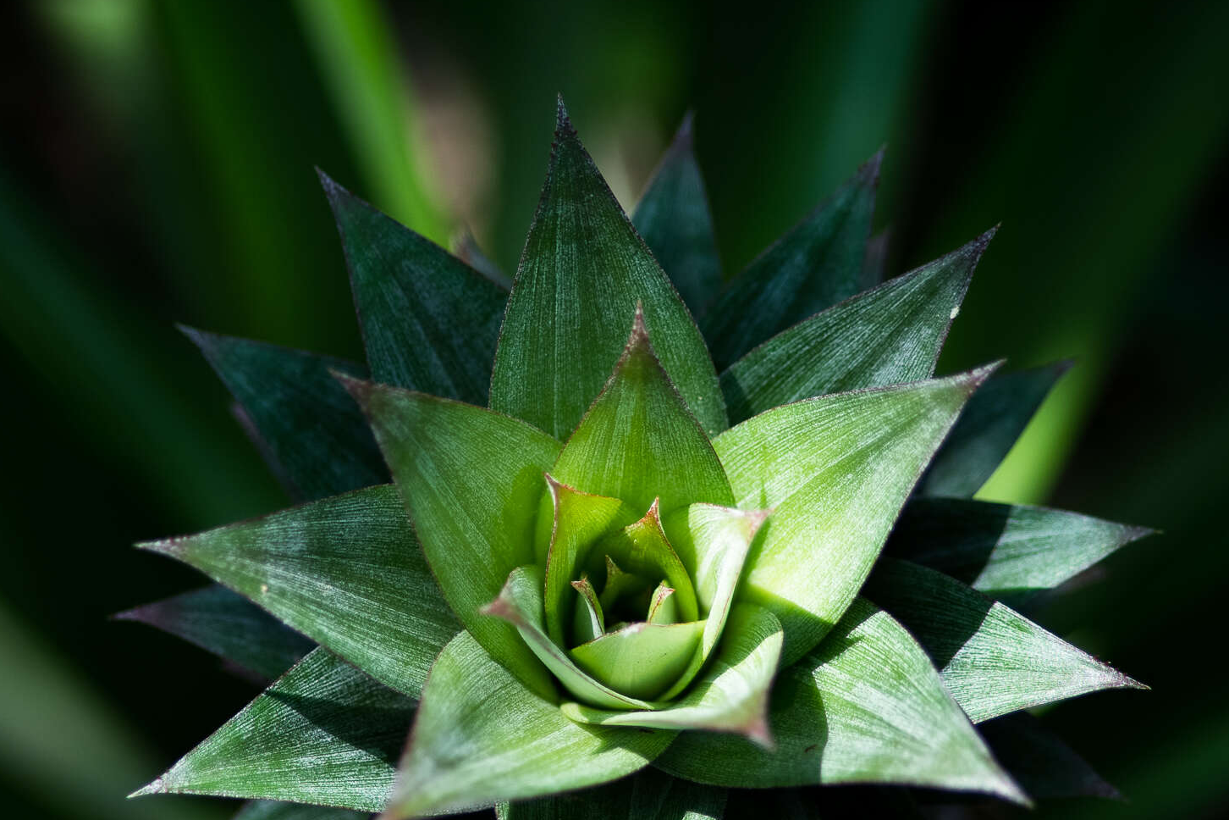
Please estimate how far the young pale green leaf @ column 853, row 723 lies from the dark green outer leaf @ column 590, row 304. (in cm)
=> 6.1
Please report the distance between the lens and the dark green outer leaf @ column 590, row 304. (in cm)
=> 20.9
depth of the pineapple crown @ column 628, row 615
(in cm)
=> 22.0
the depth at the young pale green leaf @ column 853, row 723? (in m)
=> 0.193
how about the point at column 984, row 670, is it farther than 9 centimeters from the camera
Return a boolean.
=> True
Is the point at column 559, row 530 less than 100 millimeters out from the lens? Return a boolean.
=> False
